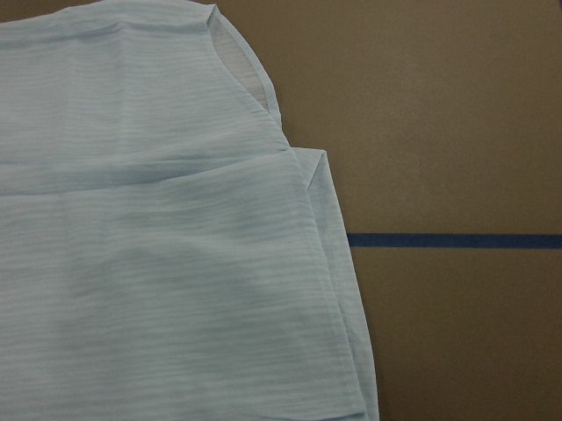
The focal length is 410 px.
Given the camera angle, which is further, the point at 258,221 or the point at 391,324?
the point at 258,221

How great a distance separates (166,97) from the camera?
13.30 inches

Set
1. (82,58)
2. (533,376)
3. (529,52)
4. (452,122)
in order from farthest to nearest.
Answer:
(82,58) → (529,52) → (452,122) → (533,376)

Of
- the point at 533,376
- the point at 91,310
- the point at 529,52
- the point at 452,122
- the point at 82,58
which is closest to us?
the point at 533,376

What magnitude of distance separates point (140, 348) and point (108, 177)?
0.431ft

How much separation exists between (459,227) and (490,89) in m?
0.124

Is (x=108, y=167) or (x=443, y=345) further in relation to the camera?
(x=108, y=167)

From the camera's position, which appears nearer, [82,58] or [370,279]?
[370,279]

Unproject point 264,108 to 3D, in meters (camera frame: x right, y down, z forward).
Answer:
(-0.014, -0.082, 0.328)

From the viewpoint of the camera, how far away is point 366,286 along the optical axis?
265 mm

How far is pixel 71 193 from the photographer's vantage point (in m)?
0.303

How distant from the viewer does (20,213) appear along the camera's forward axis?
0.298 meters

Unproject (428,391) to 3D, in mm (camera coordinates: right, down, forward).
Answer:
(86, 107, 238)

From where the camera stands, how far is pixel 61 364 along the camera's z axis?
25.5cm

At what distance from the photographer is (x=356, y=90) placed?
32.8cm

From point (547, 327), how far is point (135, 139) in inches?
12.42

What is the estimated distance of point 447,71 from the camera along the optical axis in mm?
330

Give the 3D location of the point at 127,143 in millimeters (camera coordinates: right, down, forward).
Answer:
(-122, -52, 321)

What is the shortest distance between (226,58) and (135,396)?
0.883 ft

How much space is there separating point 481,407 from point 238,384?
0.464 feet

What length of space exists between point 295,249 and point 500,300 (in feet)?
0.439

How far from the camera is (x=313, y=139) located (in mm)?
313

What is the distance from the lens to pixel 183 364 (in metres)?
0.248
